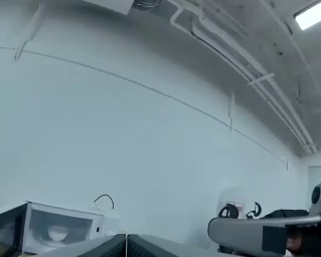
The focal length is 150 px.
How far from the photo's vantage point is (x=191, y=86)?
1846mm

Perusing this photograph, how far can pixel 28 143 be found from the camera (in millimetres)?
826

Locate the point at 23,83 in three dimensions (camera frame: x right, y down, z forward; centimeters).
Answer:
(-105.1, -42.7, 91.4)

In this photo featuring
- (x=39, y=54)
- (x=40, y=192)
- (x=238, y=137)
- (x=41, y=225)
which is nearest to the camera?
(x=41, y=225)

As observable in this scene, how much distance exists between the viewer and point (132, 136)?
4.190ft

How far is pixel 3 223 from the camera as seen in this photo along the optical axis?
22.9 centimetres

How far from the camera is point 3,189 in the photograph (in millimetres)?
634

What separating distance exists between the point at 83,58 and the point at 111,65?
27.0 centimetres

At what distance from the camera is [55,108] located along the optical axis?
39.55 inches

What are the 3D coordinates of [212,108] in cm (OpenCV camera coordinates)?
(64.6, -25.5, 193.8)

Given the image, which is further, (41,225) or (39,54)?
(39,54)

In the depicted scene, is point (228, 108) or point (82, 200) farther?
point (228, 108)

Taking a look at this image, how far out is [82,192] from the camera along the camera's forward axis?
93.8 cm

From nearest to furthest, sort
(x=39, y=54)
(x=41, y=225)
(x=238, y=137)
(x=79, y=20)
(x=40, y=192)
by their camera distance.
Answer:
(x=41, y=225)
(x=40, y=192)
(x=39, y=54)
(x=79, y=20)
(x=238, y=137)

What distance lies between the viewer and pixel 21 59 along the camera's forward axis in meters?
0.947

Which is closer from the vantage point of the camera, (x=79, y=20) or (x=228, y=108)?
(x=79, y=20)

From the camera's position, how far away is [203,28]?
1.503 metres

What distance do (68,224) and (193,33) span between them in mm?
1900

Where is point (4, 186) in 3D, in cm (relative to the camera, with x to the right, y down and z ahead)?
(-106.4, 35.6, 64.6)

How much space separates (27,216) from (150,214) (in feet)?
3.262

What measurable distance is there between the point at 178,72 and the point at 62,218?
1.790 meters

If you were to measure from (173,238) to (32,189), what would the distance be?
1.304 m

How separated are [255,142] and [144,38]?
2.153 meters
